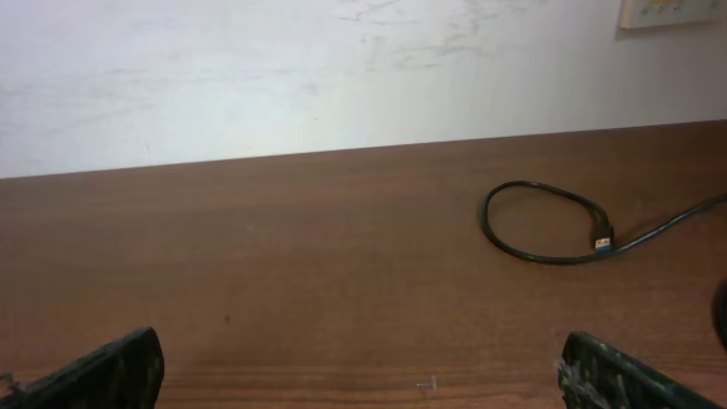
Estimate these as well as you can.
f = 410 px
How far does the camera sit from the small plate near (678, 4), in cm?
51.2 centimeters.
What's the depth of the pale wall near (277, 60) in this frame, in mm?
561 millimeters.
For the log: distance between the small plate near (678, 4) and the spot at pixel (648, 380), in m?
0.630 meters.
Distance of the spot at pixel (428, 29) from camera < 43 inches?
Yes.
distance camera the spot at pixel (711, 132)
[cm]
56.9 centimeters.
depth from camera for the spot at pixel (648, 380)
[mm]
69 millimeters.
